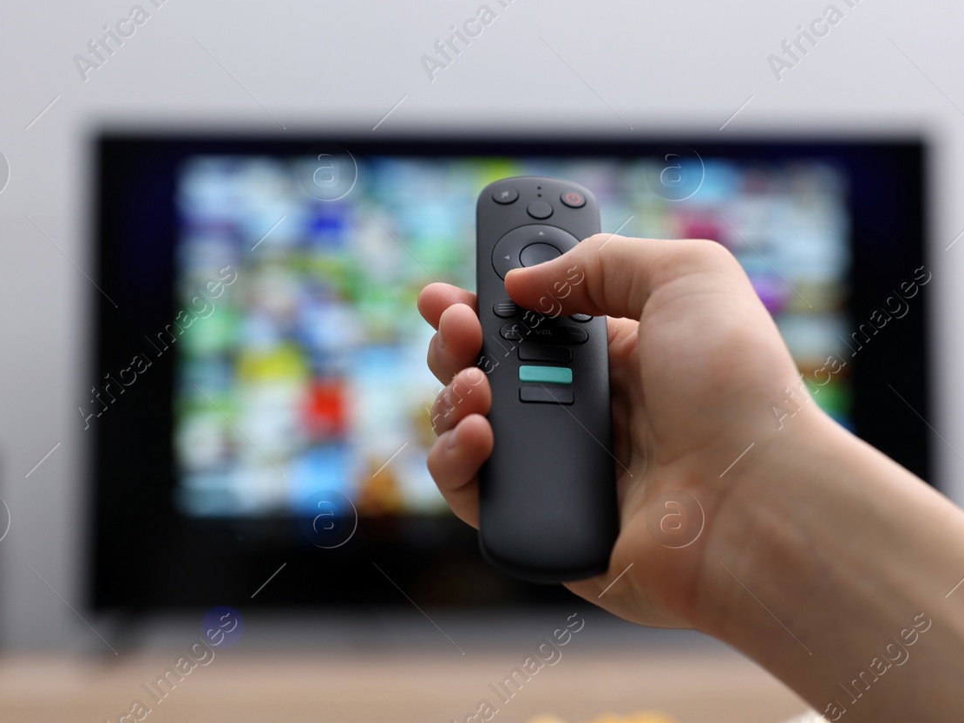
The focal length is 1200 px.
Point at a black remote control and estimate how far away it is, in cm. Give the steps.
Position in the image: (542, 392)
Edges: (528, 176), (556, 581)
Size in the image = √((556 − 528)² + (581 − 176)²) = 406 px
True size ≈ 14.0 cm
Depth = focal length × true size ÷ size in the image = 1200 × 14.0 ÷ 406 = 41.4 cm
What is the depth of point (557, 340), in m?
0.426
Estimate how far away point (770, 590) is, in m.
0.376
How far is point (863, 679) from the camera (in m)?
0.353
